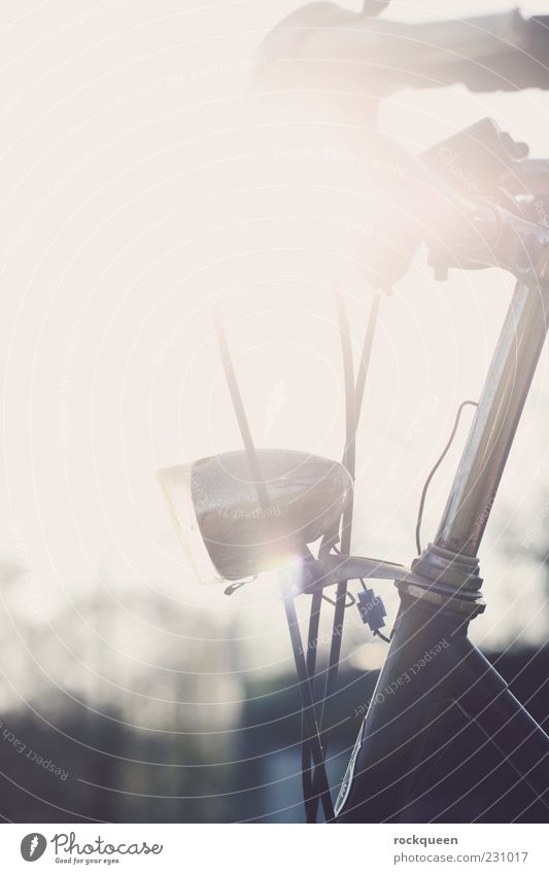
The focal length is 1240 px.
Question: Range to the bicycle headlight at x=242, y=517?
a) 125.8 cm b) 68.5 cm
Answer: b

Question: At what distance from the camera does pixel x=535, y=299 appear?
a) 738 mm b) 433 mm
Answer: a

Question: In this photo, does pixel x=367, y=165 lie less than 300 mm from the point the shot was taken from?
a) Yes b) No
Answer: b

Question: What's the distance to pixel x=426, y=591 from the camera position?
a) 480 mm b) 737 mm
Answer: b

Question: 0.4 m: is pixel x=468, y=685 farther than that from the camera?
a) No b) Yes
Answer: b

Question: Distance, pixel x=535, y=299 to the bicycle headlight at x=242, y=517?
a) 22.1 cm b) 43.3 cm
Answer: a

